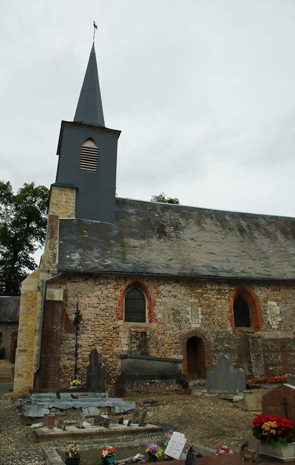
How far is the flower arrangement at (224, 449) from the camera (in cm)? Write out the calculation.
Endpoints: (215, 451), (232, 450)
Physical size: about 24.4 cm
Apparent size = sqrt((232 - 215)^2 + (451 - 450)^2) = 17 px
Focal length: about 380 px
Distance = focal length * physical size / apparent size = 380 * 24.4 / 17 = 545.4 cm
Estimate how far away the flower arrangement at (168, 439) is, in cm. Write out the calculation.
Endpoints: (171, 431), (164, 446)
Physical size: about 27.3 cm
Apparent size = sqrt((171 - 164)^2 + (446 - 431)^2) = 17 px
Distance = focal length * physical size / apparent size = 380 * 27.3 / 17 = 610.2 cm
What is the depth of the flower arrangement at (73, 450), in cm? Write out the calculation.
Endpoints: (73, 442), (73, 457)
Physical size: about 21.2 cm
Apparent size = 457 - 442 = 15 px
Distance = focal length * physical size / apparent size = 380 * 21.2 / 15 = 537.1 cm
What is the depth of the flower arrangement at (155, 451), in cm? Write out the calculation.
Endpoints: (146, 448), (163, 453)
Physical size: about 26.1 cm
Apparent size = sqrt((163 - 146)^2 + (453 - 448)^2) = 18 px
Distance = focal length * physical size / apparent size = 380 * 26.1 / 18 = 551.0 cm
